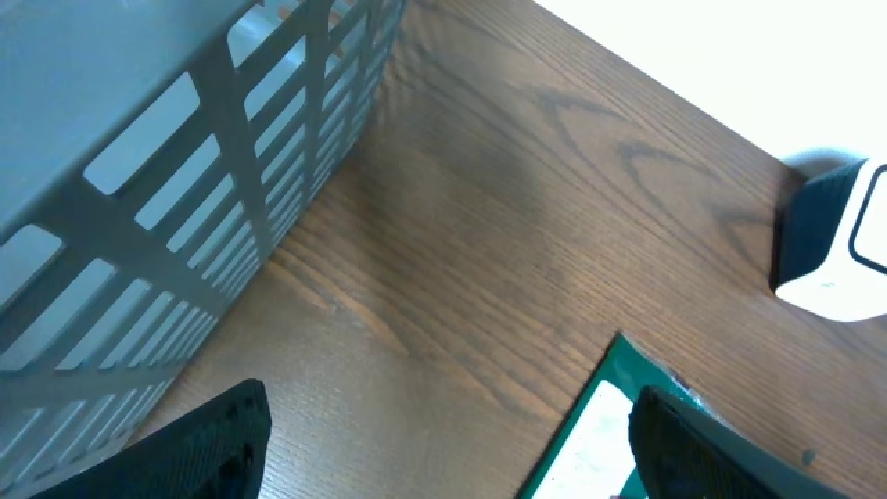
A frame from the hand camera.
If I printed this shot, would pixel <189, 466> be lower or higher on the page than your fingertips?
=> lower
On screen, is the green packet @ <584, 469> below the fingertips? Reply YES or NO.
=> YES
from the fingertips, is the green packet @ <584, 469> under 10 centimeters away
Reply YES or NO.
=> NO
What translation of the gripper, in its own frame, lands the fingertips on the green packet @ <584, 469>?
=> 9.9 centimeters to the right; 20.9 centimeters down; 14.8 centimeters forward
